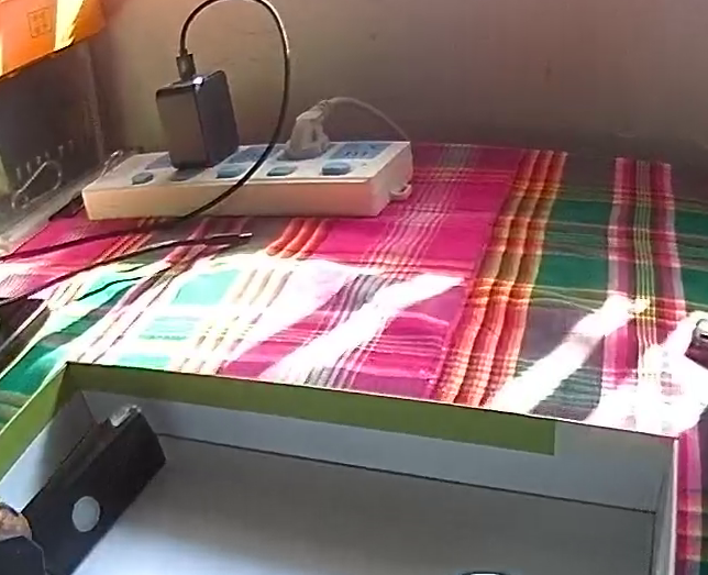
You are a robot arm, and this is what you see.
What's the z-distance of the point at (173,258) from the camera?
Approximately 42.2 cm.
What's the z-distance of the point at (96,551) from the camera?
Approximately 22.1 cm.
What's the z-distance of the point at (432,555) from the camera?
Approximately 19.6 cm.
What's the z-distance of the point at (32,332) from the camera?
Approximately 36.5 cm.
What's the z-distance of the point at (511,475) from the camera?
Approximately 20.7 cm.
What's the z-distance of the point at (250,206) from the camera?
Approximately 45.2 cm.
Distance from the point at (511,475) to the point at (432,555)?
Approximately 3.7 cm.
